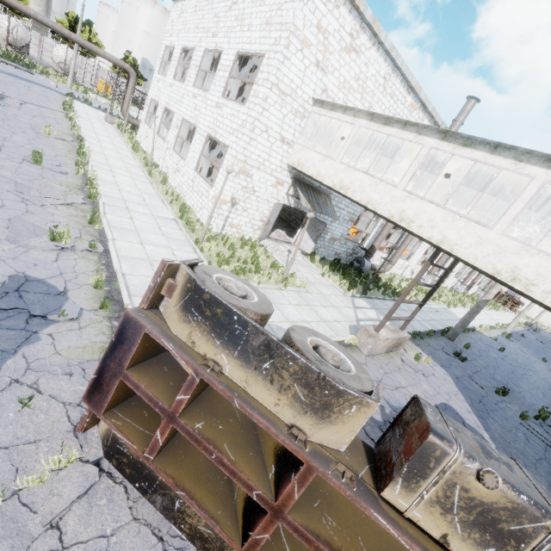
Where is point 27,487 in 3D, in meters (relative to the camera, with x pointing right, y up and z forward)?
(-2.92, -2.50, 3.25)

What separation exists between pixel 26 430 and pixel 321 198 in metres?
14.9

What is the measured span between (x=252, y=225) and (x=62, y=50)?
49.1 meters

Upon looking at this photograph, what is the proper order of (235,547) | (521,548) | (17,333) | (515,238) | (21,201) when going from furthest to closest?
(21,201) → (515,238) → (17,333) → (235,547) → (521,548)

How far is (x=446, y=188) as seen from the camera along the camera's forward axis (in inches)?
837

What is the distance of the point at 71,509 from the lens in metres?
3.27

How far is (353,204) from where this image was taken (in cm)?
1842

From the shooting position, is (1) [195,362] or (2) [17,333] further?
(2) [17,333]

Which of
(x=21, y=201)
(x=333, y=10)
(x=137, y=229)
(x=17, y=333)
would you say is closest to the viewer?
(x=17, y=333)

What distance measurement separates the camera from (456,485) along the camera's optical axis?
2465mm

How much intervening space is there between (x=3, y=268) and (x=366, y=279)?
19.0 meters

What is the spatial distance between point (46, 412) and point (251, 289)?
3412 mm

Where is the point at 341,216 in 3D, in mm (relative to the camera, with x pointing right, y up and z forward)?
(4415, 3953, 18469)

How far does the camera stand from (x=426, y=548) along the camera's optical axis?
2.44 meters

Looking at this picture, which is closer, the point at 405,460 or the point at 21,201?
the point at 405,460

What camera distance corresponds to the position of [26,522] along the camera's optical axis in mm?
3020

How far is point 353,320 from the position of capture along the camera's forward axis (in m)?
12.5

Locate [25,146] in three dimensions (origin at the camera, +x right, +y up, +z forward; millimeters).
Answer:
(-10851, 5584, 11953)

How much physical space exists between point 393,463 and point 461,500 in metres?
0.60

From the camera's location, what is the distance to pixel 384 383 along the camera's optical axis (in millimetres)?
9047

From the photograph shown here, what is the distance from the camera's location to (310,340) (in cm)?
368

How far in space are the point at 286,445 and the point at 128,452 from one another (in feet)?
7.46

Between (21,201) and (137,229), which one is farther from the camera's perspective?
(137,229)
